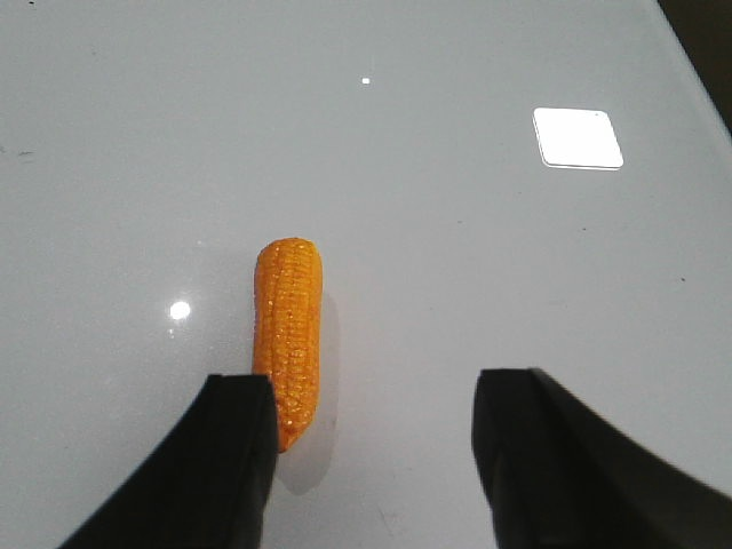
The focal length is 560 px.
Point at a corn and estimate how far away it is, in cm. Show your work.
Location: (288, 275)
Edge pixels: (283, 451), (289, 238)
Size in the image = √((289 − 283)² + (451 − 238)²) = 213 px
Actual size ≈ 13.1 cm
Depth = focal length × actual size / size in the image = 560 × 13.1 / 213 = 34.4 cm
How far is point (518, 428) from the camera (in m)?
0.10
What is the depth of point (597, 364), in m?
0.38
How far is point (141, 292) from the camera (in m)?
0.39
